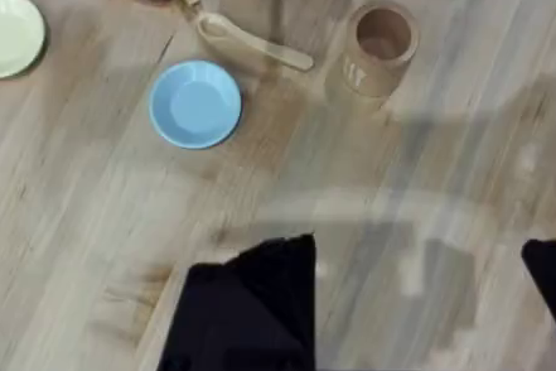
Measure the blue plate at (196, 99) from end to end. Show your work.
Physical span: about 7.7 cm
Endpoints: (150, 104), (240, 104)
Span in pixels = 240 - 150 = 90 px
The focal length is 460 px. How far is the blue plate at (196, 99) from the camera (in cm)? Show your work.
Depth = focal length * physical span / span in pixels = 460 * 7.7 / 90 = 39.4 cm
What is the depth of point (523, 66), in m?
0.43
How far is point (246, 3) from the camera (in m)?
0.42
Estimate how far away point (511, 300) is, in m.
0.40
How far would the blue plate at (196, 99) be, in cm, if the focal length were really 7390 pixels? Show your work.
Depth = focal length * physical span / span in pixels = 7390 * 7.7 / 90 = 632.3 cm
